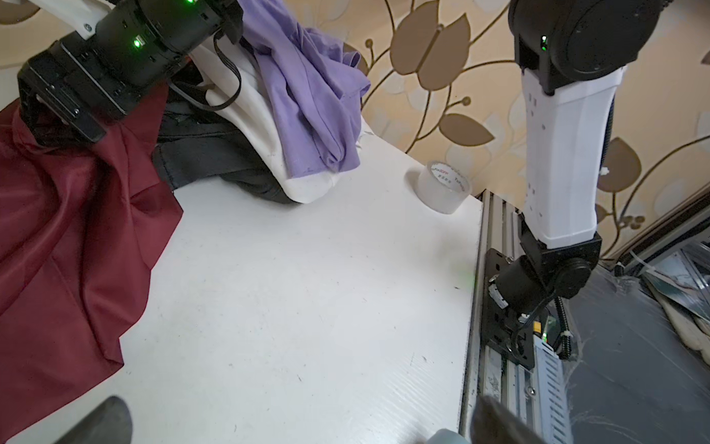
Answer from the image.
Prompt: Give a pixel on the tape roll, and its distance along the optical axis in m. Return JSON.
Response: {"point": [442, 185], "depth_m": 0.619}

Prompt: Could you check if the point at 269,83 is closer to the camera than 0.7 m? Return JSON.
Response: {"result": true}

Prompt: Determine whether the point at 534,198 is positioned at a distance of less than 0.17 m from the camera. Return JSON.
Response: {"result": false}

